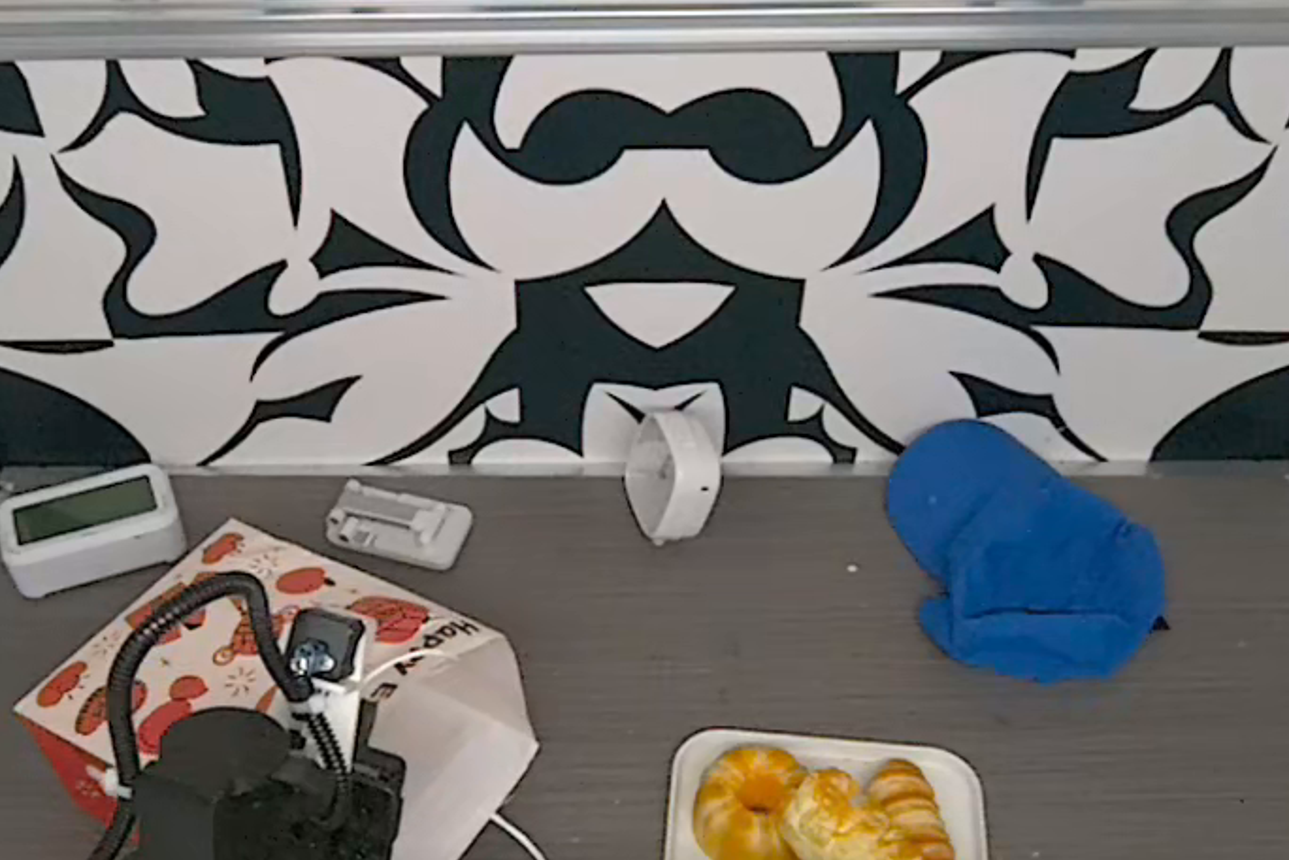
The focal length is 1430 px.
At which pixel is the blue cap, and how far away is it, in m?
(1037, 574), 1.140 m
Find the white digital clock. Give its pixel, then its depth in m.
(57, 536), 1.127 m
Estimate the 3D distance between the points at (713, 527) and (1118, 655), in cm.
32.8
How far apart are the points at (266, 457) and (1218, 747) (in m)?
0.810
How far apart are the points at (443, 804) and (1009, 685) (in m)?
0.443
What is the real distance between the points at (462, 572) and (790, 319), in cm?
33.8
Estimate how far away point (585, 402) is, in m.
1.222
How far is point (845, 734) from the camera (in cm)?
107.8
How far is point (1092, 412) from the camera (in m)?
1.240
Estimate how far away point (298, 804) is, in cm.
71.0
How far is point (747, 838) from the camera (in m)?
0.961
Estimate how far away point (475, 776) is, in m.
0.985
